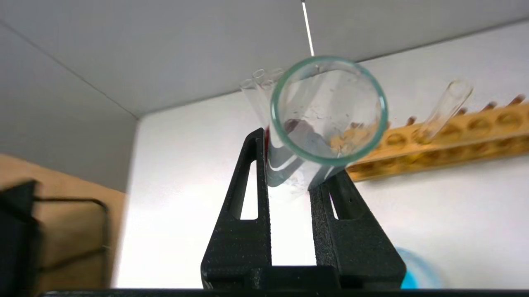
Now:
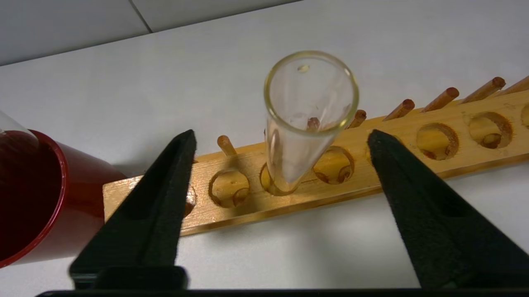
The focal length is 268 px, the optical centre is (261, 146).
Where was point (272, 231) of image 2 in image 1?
[403, 182]
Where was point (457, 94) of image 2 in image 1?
[524, 99]
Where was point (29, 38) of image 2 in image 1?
[252, 77]
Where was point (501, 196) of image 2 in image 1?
out of view
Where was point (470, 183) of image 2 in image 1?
out of view
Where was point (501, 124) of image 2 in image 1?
out of view
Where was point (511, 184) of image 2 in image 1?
out of view
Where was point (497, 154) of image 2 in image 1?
out of view
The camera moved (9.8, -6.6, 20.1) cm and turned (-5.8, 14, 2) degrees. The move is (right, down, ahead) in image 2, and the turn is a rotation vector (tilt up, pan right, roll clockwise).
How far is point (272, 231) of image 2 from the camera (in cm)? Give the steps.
Match in image 1: (403, 182)
Lens distortion: small
Corrected for the turn = (403, 182) rotated by (5.8, -14, -2) degrees = (327, 149)
Disparity in y = 149 − 231 = -82 px
Pixels from centre = 149 − 146 = 3 px
Depth = (focal length × move down − pixels from centre × move ahead) / disparity = (268 × (-6.6) − 3 × 20.1) / (-82) = (-1768.8 − 60.3) / (-82) = -1829.1 / (-82) = 22.3 cm
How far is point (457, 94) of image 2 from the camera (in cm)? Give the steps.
Match in image 1: (524, 99)
Lens distortion: small
Corrected for the turn = (524, 99) rotated by (5.8, -14, -2) degrees = (421, 74)
Disparity in x = 421 − 457 = -36 px
Pixels from centre = 421 − 261 = 160 px
Depth = (focal length × move right − pixels from centre × move ahead) / disparity = (268 × 9.8 − 160 × 20.1) / (-36) = (2626.4 − 3216) / (-36) = -589.6 / (-36) = 16.4 cm
